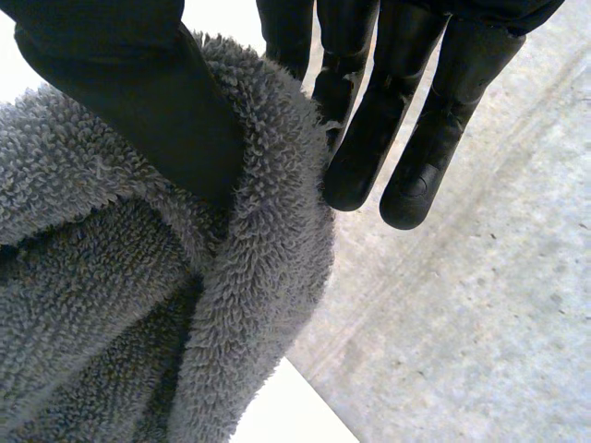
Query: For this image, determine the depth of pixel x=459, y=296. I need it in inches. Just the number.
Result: 24.1
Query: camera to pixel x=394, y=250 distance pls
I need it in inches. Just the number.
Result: 26.4
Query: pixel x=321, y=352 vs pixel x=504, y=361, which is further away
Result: pixel x=321, y=352
